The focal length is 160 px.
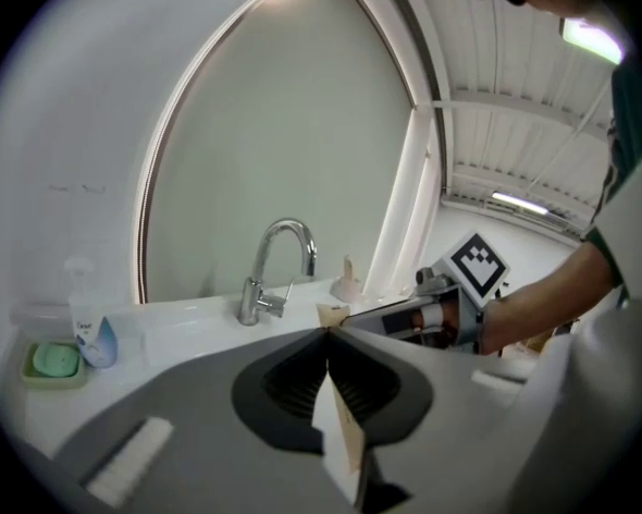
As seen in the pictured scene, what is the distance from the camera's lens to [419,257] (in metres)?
2.808

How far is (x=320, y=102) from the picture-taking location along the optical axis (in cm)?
50.4

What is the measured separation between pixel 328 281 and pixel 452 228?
4332mm

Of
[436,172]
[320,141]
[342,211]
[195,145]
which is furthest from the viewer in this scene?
[436,172]

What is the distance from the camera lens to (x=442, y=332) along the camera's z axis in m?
0.136

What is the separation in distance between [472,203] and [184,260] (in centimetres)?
503.6

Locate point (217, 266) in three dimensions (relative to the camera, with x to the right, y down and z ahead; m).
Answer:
(-0.315, 0.030, 0.450)

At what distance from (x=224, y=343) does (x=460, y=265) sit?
386 millimetres

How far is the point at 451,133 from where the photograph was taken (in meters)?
1.464

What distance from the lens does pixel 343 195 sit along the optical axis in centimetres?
82.4

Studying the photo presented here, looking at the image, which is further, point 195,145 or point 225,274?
point 225,274

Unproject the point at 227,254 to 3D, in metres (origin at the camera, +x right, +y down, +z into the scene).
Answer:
(-0.287, -0.006, 0.467)

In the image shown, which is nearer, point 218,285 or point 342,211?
point 218,285

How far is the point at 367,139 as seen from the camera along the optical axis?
822 millimetres

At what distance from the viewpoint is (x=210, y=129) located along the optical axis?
30.3 centimetres

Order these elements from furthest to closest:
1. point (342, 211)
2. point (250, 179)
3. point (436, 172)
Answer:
point (436, 172), point (342, 211), point (250, 179)

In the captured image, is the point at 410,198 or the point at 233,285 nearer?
the point at 233,285

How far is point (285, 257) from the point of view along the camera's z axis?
2.182 ft

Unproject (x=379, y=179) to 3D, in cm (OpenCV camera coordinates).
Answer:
(43.1, -57.4, 109.8)

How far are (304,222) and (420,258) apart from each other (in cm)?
299.4

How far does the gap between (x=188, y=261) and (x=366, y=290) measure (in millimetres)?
1450

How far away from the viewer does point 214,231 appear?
415 mm

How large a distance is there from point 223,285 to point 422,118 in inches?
84.98
